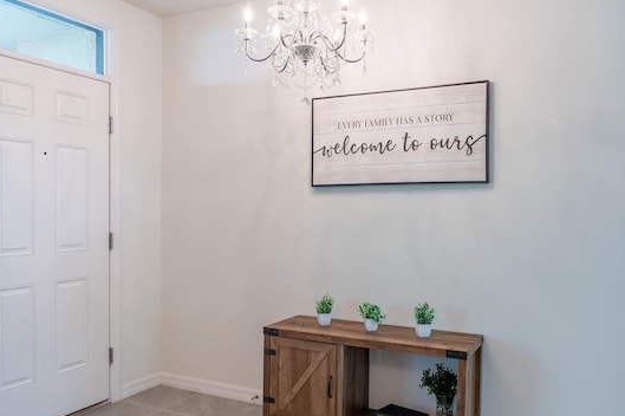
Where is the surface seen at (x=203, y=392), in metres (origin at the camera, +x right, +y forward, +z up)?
(-0.77, 3.61, -1.32)

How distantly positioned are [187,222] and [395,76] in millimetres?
1800

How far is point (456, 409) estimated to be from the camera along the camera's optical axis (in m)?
2.40

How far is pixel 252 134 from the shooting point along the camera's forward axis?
3466 mm

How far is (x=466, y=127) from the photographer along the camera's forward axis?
2742 mm

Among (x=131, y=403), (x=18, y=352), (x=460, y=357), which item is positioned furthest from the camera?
(x=131, y=403)

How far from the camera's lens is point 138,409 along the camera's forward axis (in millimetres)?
3302

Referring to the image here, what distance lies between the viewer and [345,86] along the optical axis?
314 cm

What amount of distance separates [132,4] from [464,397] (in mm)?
3244

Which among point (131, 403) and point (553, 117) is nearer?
point (553, 117)

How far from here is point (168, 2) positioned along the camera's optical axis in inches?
140

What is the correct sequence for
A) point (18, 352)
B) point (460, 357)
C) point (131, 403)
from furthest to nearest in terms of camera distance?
point (131, 403) > point (18, 352) > point (460, 357)

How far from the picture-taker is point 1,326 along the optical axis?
2.81 m

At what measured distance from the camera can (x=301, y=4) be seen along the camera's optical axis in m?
2.14

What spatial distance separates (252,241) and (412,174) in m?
1.21

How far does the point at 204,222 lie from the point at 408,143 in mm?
1579

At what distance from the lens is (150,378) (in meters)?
3.73

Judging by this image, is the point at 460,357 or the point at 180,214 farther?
the point at 180,214

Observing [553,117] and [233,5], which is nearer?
[553,117]

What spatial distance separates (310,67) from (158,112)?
1.30 meters

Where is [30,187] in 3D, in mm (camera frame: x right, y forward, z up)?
(-1595, 2952, 115)

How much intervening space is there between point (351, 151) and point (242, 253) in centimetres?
105

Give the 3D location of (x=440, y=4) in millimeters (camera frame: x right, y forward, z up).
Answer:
(716, 2867, 1140)
